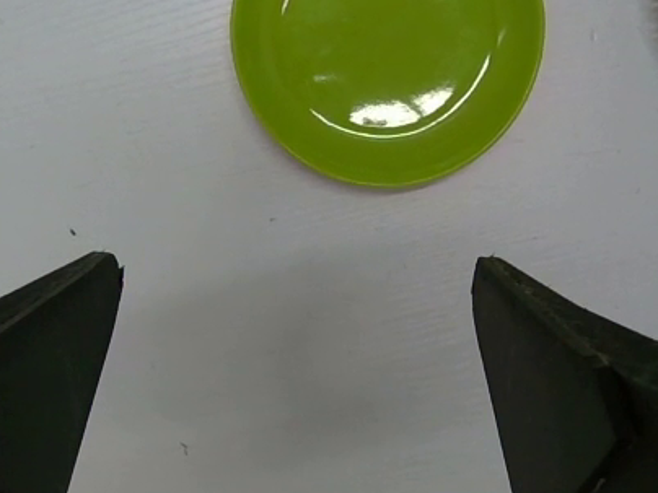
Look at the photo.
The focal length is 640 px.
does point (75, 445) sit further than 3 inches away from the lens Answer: Yes
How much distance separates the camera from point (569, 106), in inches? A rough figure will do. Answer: Approximately 13 inches
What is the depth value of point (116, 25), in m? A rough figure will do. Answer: Approximately 0.32 metres
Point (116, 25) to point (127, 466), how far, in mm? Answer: Approximately 247 millimetres
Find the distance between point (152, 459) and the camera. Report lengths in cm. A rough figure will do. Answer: Approximately 37 centimetres
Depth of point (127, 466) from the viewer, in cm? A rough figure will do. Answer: Approximately 37 centimetres
